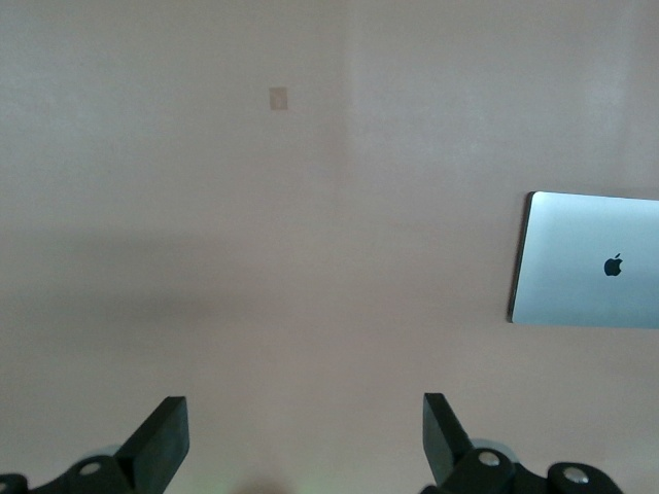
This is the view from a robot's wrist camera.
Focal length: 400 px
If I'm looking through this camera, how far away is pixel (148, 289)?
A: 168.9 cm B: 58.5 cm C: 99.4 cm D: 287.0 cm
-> B
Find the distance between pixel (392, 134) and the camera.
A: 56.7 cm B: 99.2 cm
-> A
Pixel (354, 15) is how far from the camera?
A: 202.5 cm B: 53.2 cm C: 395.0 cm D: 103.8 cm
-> B
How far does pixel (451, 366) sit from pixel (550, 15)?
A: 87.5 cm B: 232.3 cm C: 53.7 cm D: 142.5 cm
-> C
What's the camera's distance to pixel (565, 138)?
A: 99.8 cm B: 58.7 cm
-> B
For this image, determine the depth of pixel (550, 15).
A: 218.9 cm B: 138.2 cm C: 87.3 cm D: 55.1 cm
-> D
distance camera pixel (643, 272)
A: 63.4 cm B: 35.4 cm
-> A
